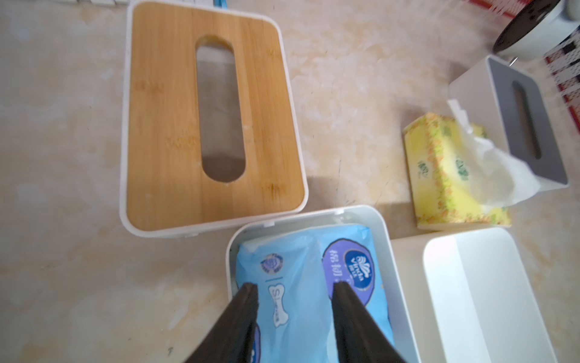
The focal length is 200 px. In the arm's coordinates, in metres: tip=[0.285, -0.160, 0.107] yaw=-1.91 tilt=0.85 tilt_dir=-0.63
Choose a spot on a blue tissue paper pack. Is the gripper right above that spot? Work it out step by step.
Blue tissue paper pack: at (298, 261)
Spot straight below the gripper: (274, 284)
Gap right in the picture ≈ 0.016 m
Gap up in the picture ≈ 0.013 m
Picture right, in the arm's axes = (cos(yaw), sin(yaw)) = (cos(-1.91), sin(-1.91)) = (-0.333, -0.943)
Picture up, in the arm's axes = (-sin(yaw), cos(yaw)) = (0.943, -0.333)
Move = gap right * picture right + gap up * picture up = 0.016 * (-0.333, -0.943) + 0.013 * (0.943, -0.333) = (0.007, -0.019) m
Target = tip + move = (0.285, -0.160) + (0.007, -0.019) = (0.292, -0.179) m
Length of the move = sqrt(0.007^2 + (-0.019)^2) = 0.02025 m
Lined up (within 0.02 m)? 0.02025 >= 0.02, so no
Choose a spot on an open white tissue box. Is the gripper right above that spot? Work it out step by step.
Open white tissue box: at (313, 216)
Spot straight below the gripper: (274, 284)
Gap right in the picture ≈ 0.029 m
Gap up in the picture ≈ 0.042 m
Picture right, in the arm's axes = (cos(yaw), sin(yaw)) = (cos(-1.91), sin(-1.91)) = (-0.333, -0.943)
Picture up, in the arm's axes = (-sin(yaw), cos(yaw)) = (0.943, -0.333)
Move = gap right * picture right + gap up * picture up = 0.029 * (-0.333, -0.943) + 0.042 * (0.943, -0.333) = (0.030, -0.041) m
Target = tip + move = (0.285, -0.160) + (0.030, -0.041) = (0.315, -0.201) m
Length of the move = sqrt(0.030^2 + (-0.041)^2) = 0.051 m
Lined up (within 0.02 m)? 0.051 >= 0.02, so no
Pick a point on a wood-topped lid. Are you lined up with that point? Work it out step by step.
Wood-topped lid: at (176, 125)
Spot straight below the gripper: (274, 284)
Gap right in the picture ≈ -0.072 m
Gap up in the picture ≈ 0.096 m
Picture right, in the arm's axes = (cos(yaw), sin(yaw)) = (cos(-1.91), sin(-1.91)) = (-0.333, -0.943)
Picture up, in the arm's axes = (-sin(yaw), cos(yaw)) = (0.943, -0.333)
Move = gap right * picture right + gap up * picture up = -0.072 * (-0.333, -0.943) + 0.096 * (0.943, -0.333) = (0.115, 0.036) m
Target = tip + move = (0.285, -0.160) + (0.115, 0.036) = (0.400, -0.124) m
Length of the move = sqrt(0.115^2 + 0.036^2) = 0.121 m
Lined up (within 0.02 m)? 0.121 >= 0.02, so no
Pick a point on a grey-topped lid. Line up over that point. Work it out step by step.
Grey-topped lid: at (528, 125)
Spot straight below the gripper: (274, 284)
Gap right in the picture ≈ 0.358 m
Gap up in the picture ≈ 0.174 m
Picture right, in the arm's axes = (cos(yaw), sin(yaw)) = (cos(-1.91), sin(-1.91)) = (-0.333, -0.943)
Picture up, in the arm's axes = (-sin(yaw), cos(yaw)) = (0.943, -0.333)
Move = gap right * picture right + gap up * picture up = 0.358 * (-0.333, -0.943) + 0.174 * (0.943, -0.333) = (0.045, -0.396) m
Target = tip + move = (0.285, -0.160) + (0.045, -0.396) = (0.330, -0.556) m
Length of the move = sqrt(0.045^2 + (-0.396)^2) = 0.399 m
Lined up to begin with (within 0.02 m)? 0.399 >= 0.02, so no
